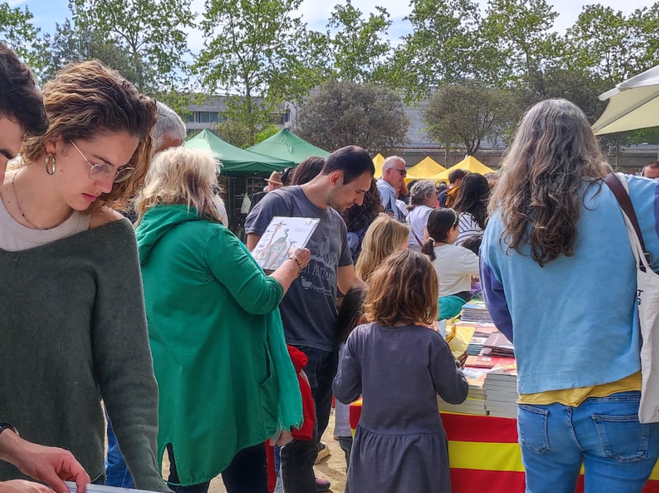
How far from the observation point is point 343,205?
3.98m

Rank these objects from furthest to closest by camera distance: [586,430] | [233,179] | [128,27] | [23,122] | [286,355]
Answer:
1. [128,27]
2. [233,179]
3. [286,355]
4. [586,430]
5. [23,122]

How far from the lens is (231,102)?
34.1 m

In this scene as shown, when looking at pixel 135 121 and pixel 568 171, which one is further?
pixel 568 171

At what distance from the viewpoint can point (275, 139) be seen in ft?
54.2

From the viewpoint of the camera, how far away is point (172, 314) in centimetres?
256

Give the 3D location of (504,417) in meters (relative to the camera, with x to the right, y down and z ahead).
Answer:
(0.58, 0.58, 2.92)

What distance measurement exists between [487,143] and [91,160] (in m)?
55.0

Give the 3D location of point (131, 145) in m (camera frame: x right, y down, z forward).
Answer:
(-0.40, -0.20, 1.67)

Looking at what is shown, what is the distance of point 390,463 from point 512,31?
39.1m

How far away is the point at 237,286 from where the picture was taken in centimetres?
254

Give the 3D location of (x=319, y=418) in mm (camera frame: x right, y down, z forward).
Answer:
(-52, 873, 4271)

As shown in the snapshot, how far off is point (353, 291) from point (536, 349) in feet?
4.71

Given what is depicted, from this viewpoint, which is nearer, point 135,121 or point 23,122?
point 23,122

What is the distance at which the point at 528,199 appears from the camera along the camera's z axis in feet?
8.17

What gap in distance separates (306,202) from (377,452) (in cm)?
141

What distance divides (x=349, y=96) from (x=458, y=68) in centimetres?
1244

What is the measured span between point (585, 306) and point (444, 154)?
42.8 meters

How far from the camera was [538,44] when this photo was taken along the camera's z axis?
39338mm

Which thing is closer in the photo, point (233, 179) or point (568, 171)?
point (568, 171)

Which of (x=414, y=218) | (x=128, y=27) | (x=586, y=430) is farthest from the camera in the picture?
(x=128, y=27)

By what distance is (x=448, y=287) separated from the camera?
5.36 m

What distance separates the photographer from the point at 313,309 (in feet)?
12.4
